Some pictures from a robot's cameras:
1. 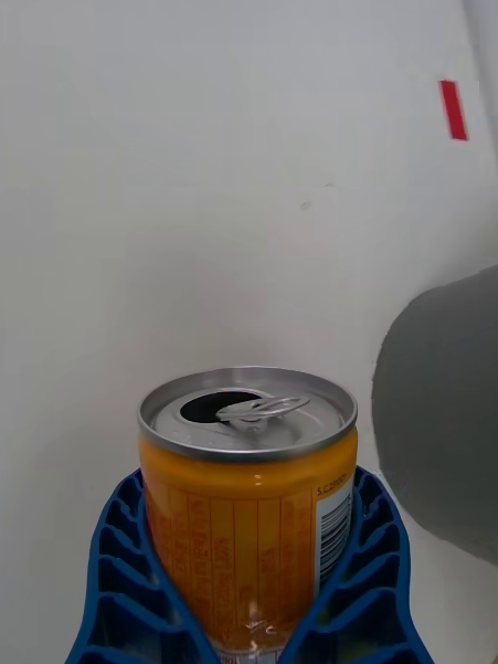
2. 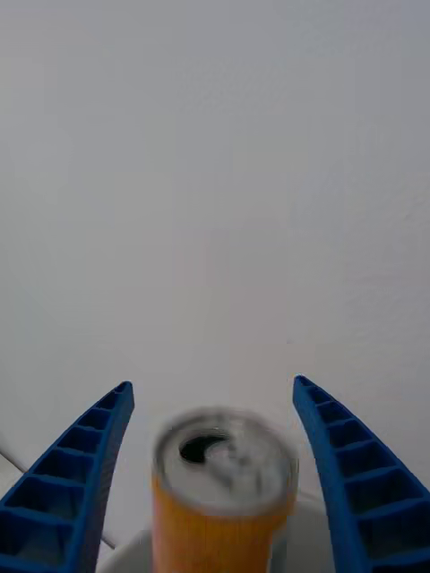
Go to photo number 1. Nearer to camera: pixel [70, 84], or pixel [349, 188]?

Pixel [70, 84]

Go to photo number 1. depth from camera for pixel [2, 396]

0.164 m

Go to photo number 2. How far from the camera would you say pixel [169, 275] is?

0.282 m

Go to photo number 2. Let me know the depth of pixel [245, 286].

0.248 m

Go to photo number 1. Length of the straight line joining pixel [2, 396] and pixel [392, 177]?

0.255 m

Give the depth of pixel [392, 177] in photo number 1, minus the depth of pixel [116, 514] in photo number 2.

-0.170 m

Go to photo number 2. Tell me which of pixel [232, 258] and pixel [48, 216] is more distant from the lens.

Pixel [48, 216]

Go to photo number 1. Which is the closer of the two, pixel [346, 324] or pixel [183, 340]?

Pixel [183, 340]

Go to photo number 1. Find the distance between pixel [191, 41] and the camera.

0.228 m

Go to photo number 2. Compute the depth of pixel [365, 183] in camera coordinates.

0.189 m

